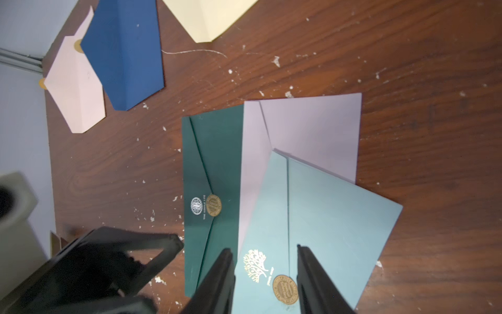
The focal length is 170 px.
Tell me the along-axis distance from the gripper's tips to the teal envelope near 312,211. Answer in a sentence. Depth-wise, along the approach, the teal envelope near 312,211 lies in front of the fingers by 6.4 centimetres.
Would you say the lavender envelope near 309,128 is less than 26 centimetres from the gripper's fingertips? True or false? True.
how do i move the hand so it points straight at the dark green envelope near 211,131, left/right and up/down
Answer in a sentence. Pointing the fingers straight at the dark green envelope near 211,131 calls for a shift of 6.4 centimetres left and 1.1 centimetres up.
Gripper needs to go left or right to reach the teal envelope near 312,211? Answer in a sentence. The side of the gripper that the teal envelope near 312,211 is on is the right.
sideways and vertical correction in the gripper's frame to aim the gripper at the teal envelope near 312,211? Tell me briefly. You'd move 5.0 centimetres right and 2.8 centimetres down.
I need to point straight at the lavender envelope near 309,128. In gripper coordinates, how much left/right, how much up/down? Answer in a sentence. It's 4.9 centimetres right and 3.4 centimetres up in the gripper's frame.
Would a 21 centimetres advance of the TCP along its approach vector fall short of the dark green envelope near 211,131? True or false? False.
